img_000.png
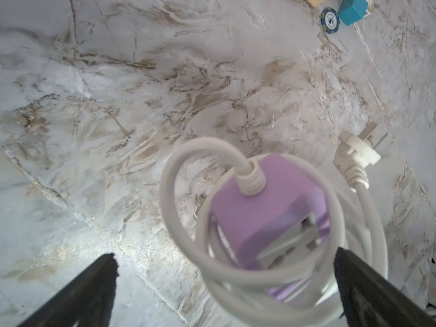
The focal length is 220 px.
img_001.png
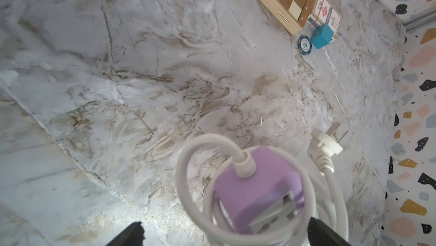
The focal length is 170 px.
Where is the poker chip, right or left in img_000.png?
right
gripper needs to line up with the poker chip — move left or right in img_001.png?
right
